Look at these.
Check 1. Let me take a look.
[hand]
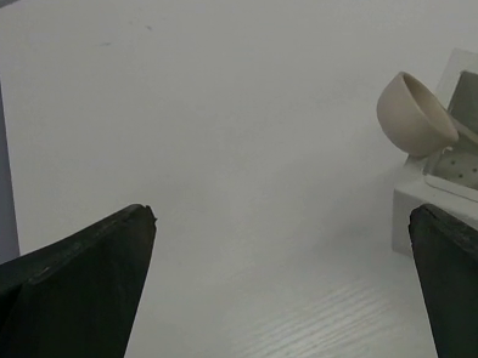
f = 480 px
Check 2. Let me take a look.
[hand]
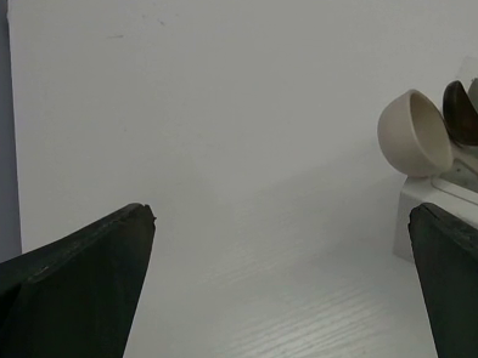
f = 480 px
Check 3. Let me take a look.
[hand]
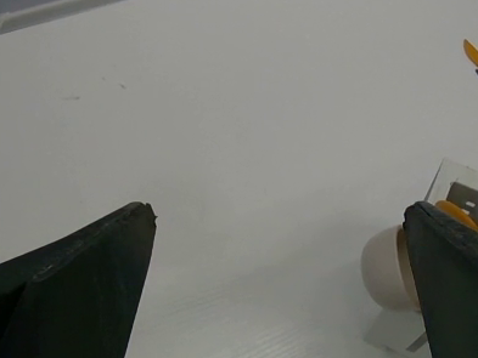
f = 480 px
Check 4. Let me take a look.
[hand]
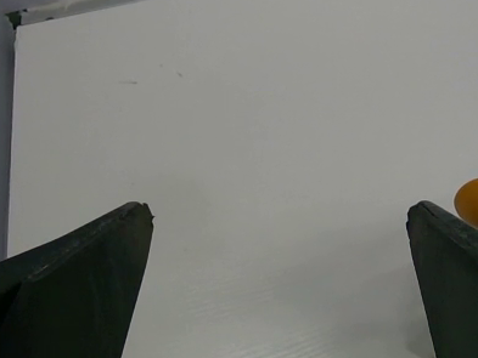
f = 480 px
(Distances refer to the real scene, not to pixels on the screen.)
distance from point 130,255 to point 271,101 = 387 mm
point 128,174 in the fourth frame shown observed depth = 482 mm
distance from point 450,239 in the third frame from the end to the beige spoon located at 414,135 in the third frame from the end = 131 mm
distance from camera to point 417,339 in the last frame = 367 mm
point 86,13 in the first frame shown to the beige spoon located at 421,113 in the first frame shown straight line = 468 mm
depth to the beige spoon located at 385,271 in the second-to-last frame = 233 mm
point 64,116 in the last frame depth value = 528 mm
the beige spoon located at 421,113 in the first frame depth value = 234 mm
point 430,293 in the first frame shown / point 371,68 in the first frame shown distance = 355 mm
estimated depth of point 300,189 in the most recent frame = 447 mm
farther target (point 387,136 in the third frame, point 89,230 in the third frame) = Point 387,136 in the third frame
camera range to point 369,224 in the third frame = 425 mm
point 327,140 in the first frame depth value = 427 mm
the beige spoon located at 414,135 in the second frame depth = 227 mm
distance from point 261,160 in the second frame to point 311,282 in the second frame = 122 mm
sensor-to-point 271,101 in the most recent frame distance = 503 mm
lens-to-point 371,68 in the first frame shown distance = 443 mm
